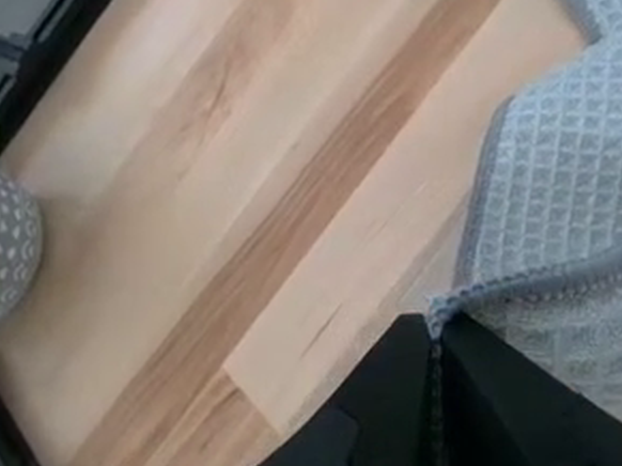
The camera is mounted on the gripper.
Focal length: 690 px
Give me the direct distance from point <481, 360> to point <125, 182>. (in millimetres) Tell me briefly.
Just about 322 millimeters.
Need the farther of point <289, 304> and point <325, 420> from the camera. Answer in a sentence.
Point <289, 304> is further.
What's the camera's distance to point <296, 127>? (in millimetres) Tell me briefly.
331 millimeters from the camera.
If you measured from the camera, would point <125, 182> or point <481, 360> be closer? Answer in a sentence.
Point <481, 360> is closer.
